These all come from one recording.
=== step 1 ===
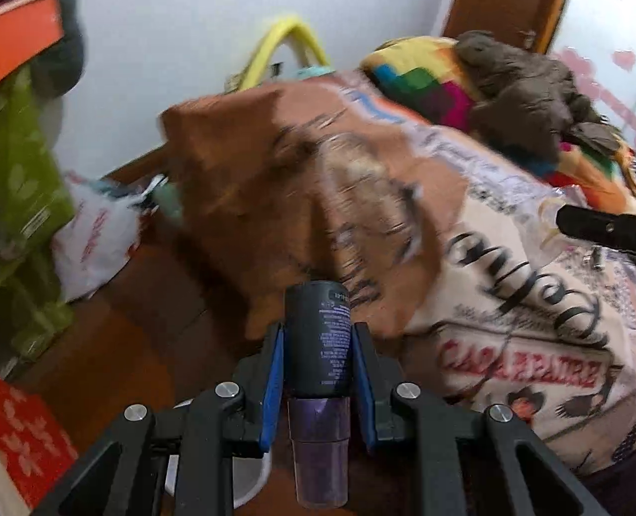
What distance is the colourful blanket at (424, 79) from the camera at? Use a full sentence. Measured from the camera, the colourful blanket at (424, 79) is 676 mm away.
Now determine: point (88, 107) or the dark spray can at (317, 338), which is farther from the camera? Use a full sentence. From the camera's viewpoint, the farther of point (88, 107) and the dark spray can at (317, 338) is point (88, 107).
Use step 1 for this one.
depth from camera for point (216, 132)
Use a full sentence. The camera is separated from point (216, 132) by 380 mm.
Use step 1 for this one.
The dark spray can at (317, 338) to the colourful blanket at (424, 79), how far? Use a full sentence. Taking depth into account, the dark spray can at (317, 338) and the colourful blanket at (424, 79) are 810 mm apart.
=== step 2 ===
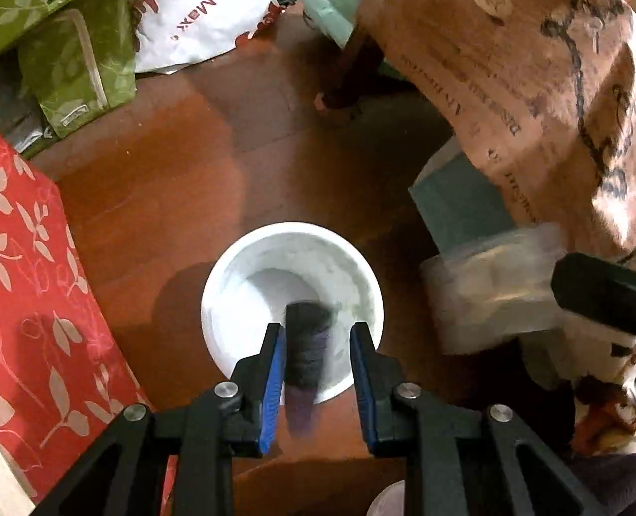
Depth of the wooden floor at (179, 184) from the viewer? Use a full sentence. The camera is separated from the wooden floor at (179, 184) by 462 mm.
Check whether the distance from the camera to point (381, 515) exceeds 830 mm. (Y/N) N
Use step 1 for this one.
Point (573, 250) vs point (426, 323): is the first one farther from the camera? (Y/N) Y
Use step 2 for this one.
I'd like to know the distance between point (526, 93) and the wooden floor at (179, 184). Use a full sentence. From point (526, 93) to the wooden floor at (179, 184) it is 488 mm.
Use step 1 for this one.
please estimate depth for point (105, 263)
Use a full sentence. Seen from the camera, point (105, 263) lies at a depth of 660 mm.
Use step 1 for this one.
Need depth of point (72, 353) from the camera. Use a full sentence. Point (72, 353) lies at roughly 542 mm from the camera.
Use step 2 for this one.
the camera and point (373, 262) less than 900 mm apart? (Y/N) Y
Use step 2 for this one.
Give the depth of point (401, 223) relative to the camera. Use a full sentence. Seen from the camera, point (401, 223) lies at a depth of 553 mm.
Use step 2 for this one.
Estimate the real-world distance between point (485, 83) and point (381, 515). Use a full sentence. The 3D distance between point (485, 83) and point (381, 515) comes to 633 mm.
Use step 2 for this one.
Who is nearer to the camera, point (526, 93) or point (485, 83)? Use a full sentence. From the camera's viewpoint, the closer of point (526, 93) and point (485, 83) is point (526, 93).
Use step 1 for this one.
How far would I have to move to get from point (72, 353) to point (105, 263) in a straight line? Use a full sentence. The actual distance between point (72, 353) and point (105, 263) is close to 252 mm.
